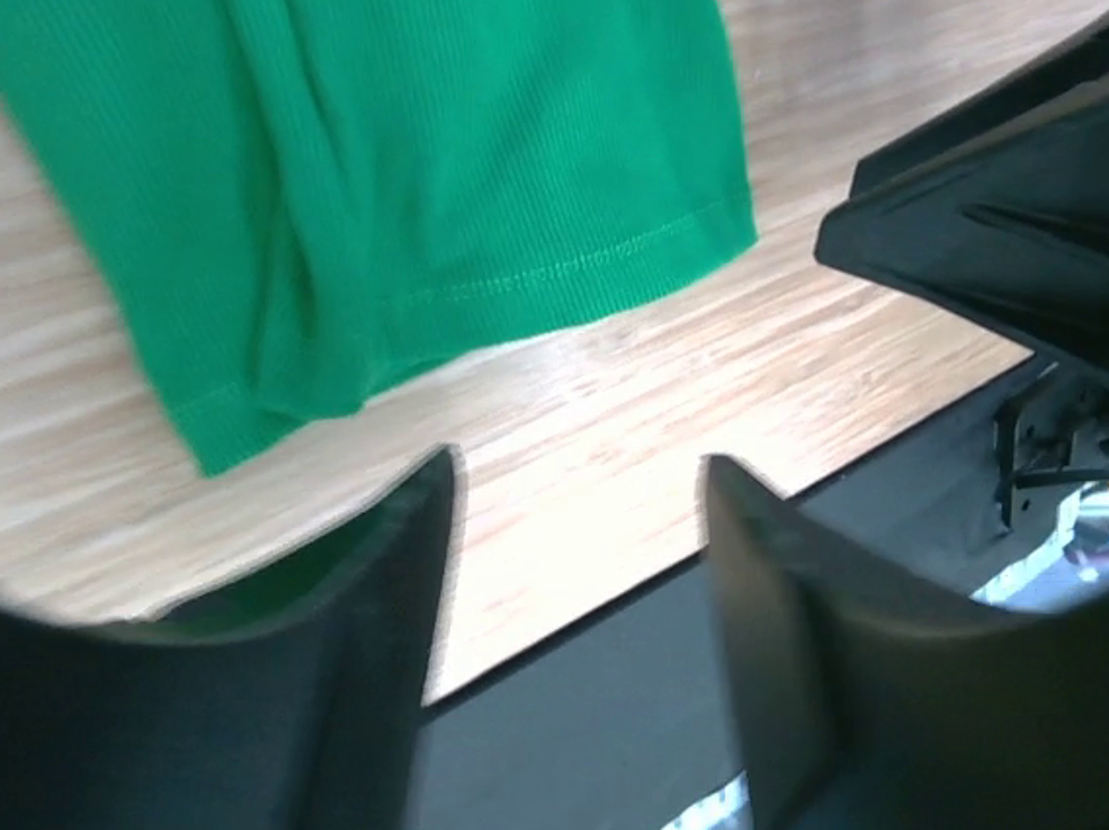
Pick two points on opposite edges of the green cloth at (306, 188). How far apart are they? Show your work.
Real span ≈ 15.9 cm
Edges: (57, 188), (747, 188)
Span in the image = 747 - 57 = 690 px
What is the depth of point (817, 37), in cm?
22.8
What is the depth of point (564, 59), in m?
0.172
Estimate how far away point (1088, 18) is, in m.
0.293
